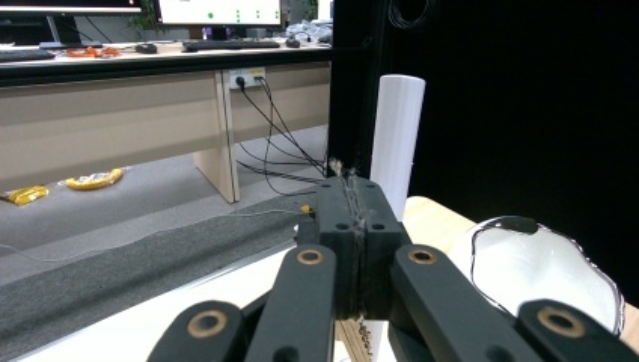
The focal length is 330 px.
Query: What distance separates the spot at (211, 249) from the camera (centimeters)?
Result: Estimated at 140.6 cm.
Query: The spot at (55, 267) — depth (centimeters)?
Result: I'd estimate 127.0 cm.
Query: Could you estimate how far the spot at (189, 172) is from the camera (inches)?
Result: That's 78.5 in.
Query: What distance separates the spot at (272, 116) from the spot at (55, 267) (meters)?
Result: Best guess: 1.087 m.
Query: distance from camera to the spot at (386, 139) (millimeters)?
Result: It's about 156 mm away.
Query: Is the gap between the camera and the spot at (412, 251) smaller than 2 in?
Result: nope
